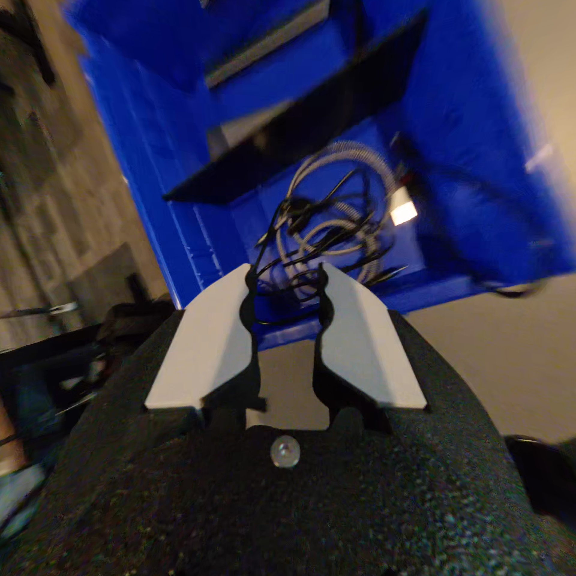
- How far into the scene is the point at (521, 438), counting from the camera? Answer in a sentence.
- The point at (521, 438) is at a depth of 0.195 metres.
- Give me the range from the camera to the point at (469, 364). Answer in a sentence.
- From the viewpoint of this photo, the point at (469, 364) is 0.203 metres away.
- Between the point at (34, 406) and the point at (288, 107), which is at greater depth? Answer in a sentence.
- Between the point at (34, 406) and the point at (288, 107), the greater distance from the camera belongs to the point at (34, 406).
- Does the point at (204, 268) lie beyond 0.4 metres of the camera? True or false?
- False.
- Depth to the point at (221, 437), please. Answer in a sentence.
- Measured from the camera, the point at (221, 437) is 0.052 metres away.
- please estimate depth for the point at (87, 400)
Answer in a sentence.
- The depth of the point at (87, 400) is 1.170 metres.
